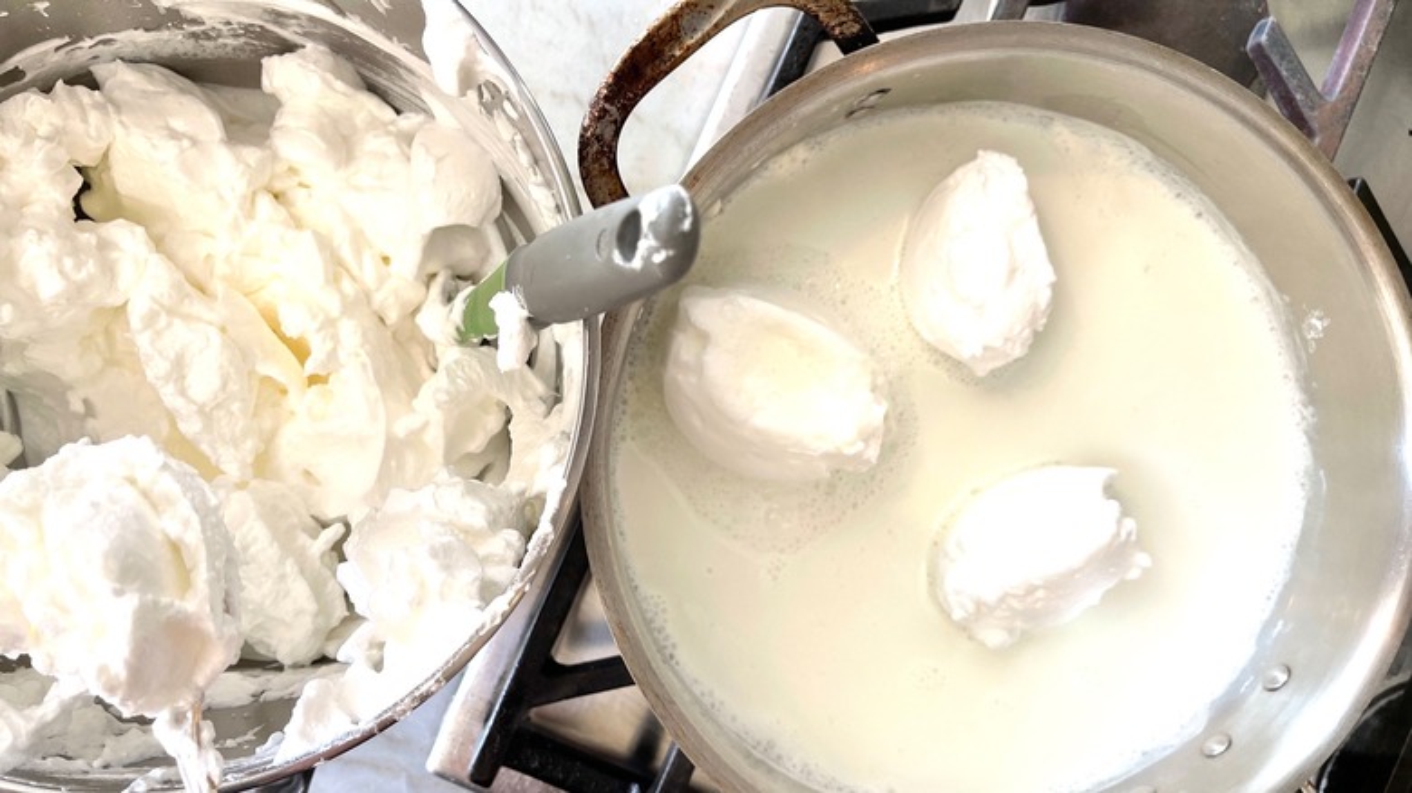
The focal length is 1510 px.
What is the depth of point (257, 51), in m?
0.544
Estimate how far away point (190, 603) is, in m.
0.427
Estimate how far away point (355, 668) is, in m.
0.489
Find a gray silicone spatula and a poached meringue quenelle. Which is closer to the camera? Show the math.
Gray silicone spatula: pixel (591, 263), depth: about 41.2 cm
Poached meringue quenelle: pixel (978, 265), depth: about 56.7 cm
Comparison: 41.2 < 56.7
Closer: gray silicone spatula
